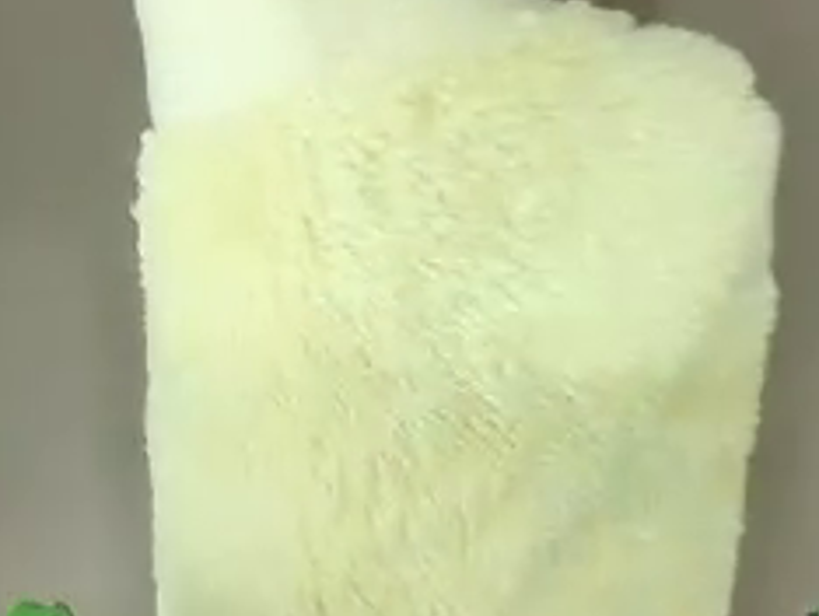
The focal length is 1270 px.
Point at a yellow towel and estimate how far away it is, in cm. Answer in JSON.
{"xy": [453, 428], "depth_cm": 12.8}
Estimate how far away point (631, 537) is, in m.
0.139
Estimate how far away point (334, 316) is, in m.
0.125
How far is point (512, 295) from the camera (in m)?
0.124
